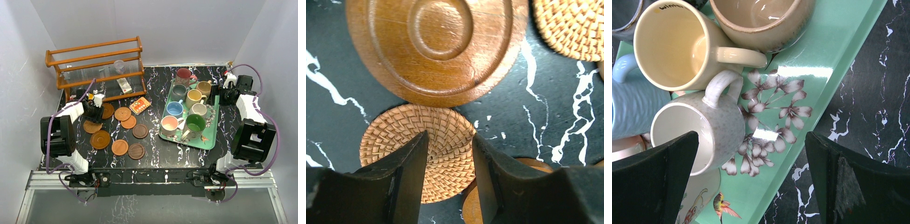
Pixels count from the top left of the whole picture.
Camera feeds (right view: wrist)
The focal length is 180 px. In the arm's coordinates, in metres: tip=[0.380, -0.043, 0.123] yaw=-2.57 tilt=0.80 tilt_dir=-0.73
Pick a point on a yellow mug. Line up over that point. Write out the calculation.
Yellow mug: pixel (672, 47)
Spot straight below the gripper: (773, 117)
Error right in the picture ≈ -0.109 m
Error up in the picture ≈ 0.086 m
Picture right, in the arm's axes = (cos(yaw), sin(yaw)) = (cos(-2.57), sin(-2.57)) = (-0.841, -0.541)
Picture up, in the arm's axes = (-sin(yaw), cos(yaw)) = (0.541, -0.841)
Move = error right × picture right + error up × picture up = -0.109 × (-0.841, -0.541) + 0.086 × (0.541, -0.841) = (0.138, -0.013) m
Goal = tip + move = (0.380, -0.043) + (0.138, -0.013) = (0.518, -0.056) m
Length of the move = √(0.138² + (-0.013)²) = 0.139 m
Lined up already (within 0.02 m)? 0.139 ≥ 0.02, so no
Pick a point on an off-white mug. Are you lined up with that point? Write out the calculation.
Off-white mug: pixel (705, 135)
Spot straight below the gripper: (773, 117)
Error right in the picture ≈ -0.097 m
Error up in the picture ≈ -0.028 m
Picture right, in the arm's axes = (cos(yaw), sin(yaw)) = (cos(-2.57), sin(-2.57)) = (-0.841, -0.541)
Picture up, in the arm's axes = (-sin(yaw), cos(yaw)) = (0.541, -0.841)
Move = error right × picture right + error up × picture up = -0.097 × (-0.841, -0.541) + (-0.028) × (0.541, -0.841) = (0.066, 0.076) m
Goal = tip + move = (0.380, -0.043) + (0.066, 0.076) = (0.446, 0.033) m
Length of the move = √(0.066² + 0.076²) = 0.101 m
Lined up (within 0.02 m)? 0.101 ≥ 0.02, so no
